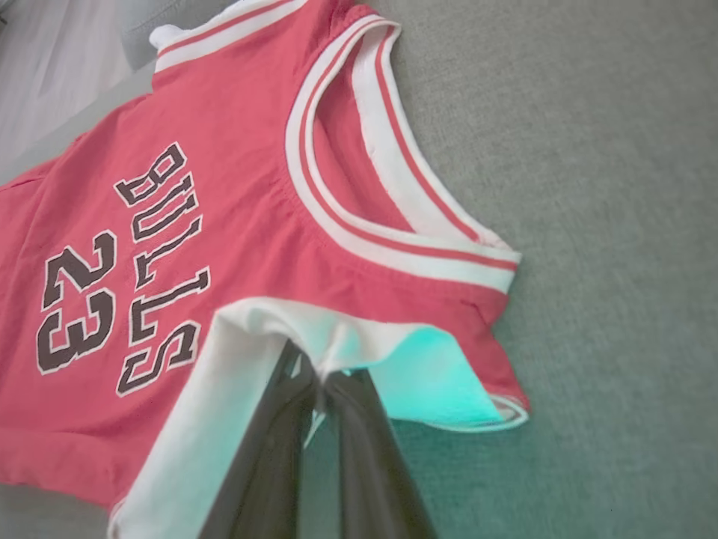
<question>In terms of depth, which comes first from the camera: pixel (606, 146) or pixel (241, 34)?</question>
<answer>pixel (606, 146)</answer>
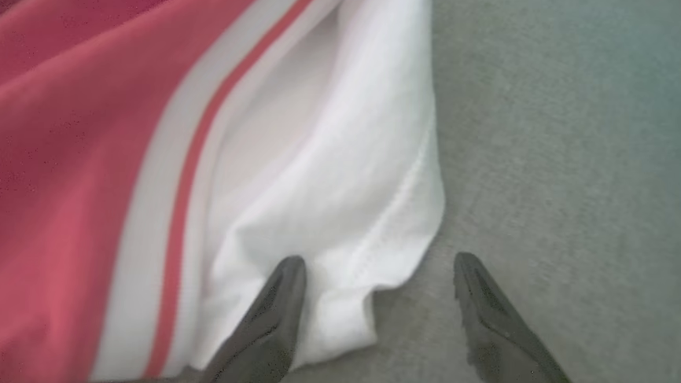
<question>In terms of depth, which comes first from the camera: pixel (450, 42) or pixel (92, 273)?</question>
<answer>pixel (92, 273)</answer>
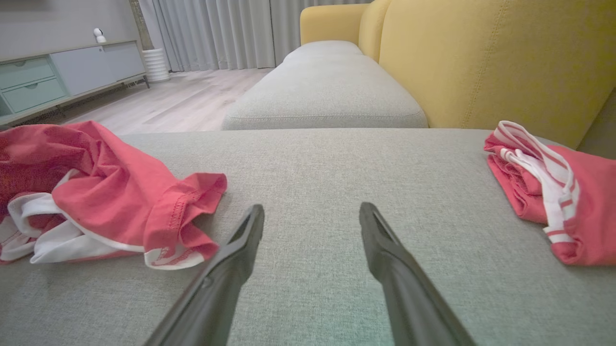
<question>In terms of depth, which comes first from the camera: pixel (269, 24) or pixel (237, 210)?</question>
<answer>pixel (237, 210)</answer>
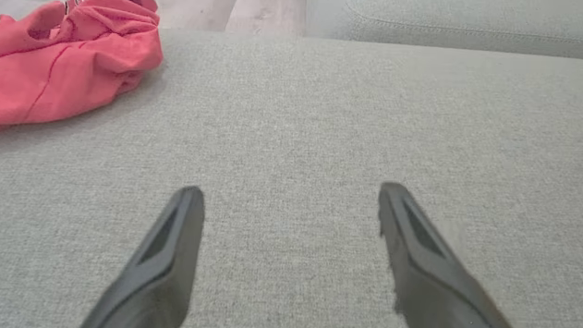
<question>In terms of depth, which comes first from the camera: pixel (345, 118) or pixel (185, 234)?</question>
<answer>pixel (185, 234)</answer>
